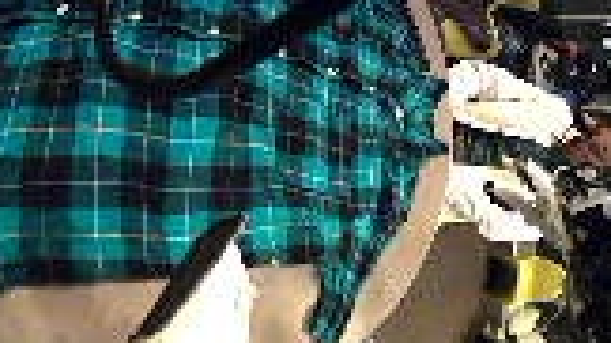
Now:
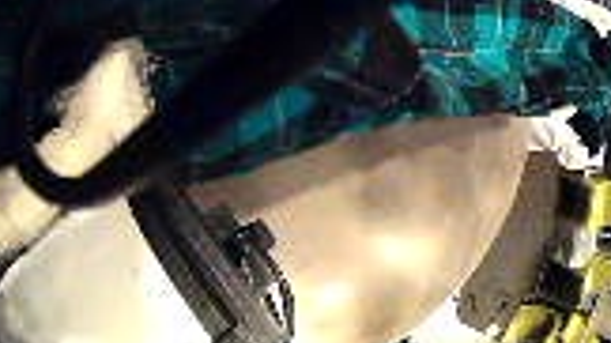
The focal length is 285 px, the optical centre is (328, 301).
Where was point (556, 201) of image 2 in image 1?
[484, 278]
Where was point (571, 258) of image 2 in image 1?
[499, 331]
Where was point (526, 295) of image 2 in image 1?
out of view
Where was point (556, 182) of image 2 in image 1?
[484, 261]
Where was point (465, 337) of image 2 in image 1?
out of view
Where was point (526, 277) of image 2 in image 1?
out of view
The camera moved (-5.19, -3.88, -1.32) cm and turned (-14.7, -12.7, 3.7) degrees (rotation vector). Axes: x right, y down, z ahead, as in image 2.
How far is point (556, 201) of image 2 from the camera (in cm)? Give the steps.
Same point in image 1: (484, 278)
Lens distortion: too large to triangulate
Depth by eye ~ 219.5 cm
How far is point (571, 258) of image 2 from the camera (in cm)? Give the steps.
Same point in image 1: (499, 331)
Lens distortion: too large to triangulate
Depth by eye ~ 280.5 cm
